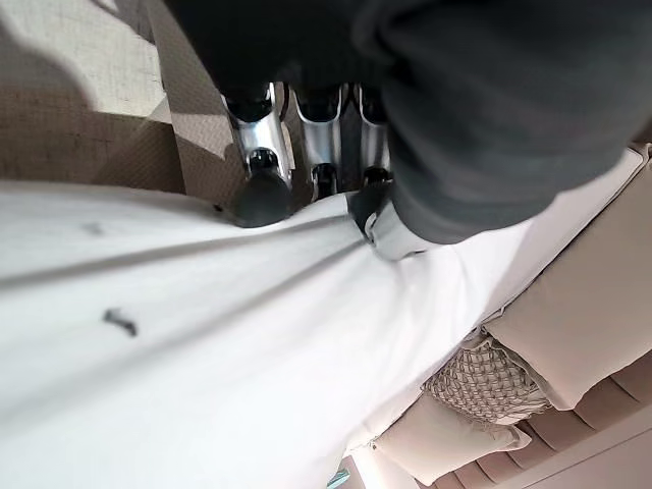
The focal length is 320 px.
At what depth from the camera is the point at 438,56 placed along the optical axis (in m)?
0.062

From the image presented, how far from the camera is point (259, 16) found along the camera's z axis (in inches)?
3.09

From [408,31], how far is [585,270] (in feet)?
2.993

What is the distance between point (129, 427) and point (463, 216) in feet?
0.453

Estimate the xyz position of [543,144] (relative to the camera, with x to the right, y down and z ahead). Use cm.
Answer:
(4.8, -2.7, 7.2)

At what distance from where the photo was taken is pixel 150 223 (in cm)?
12.6

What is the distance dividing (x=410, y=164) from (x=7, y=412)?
14.4 cm

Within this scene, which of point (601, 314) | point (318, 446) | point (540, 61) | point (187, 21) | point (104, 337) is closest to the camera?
point (540, 61)

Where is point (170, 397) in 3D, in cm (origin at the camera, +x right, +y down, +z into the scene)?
(-6.1, 5.0, 11.9)

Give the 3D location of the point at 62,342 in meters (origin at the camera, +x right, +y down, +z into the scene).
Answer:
(-0.091, 0.027, 0.107)

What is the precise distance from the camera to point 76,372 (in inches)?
4.20

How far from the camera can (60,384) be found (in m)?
0.104

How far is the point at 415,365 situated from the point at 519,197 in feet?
0.331

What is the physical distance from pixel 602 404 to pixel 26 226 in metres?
1.302

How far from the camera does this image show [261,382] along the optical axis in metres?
0.139

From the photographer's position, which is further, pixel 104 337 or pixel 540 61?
pixel 104 337

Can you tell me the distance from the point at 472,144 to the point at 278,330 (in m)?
0.104

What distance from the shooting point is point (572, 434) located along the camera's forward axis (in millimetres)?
1007

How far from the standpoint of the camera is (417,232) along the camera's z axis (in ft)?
0.423

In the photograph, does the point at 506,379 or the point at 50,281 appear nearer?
the point at 50,281

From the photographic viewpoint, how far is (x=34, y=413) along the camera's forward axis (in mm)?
98

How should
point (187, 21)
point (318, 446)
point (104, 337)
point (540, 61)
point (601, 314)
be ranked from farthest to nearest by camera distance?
point (601, 314) → point (318, 446) → point (104, 337) → point (187, 21) → point (540, 61)

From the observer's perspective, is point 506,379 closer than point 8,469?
No
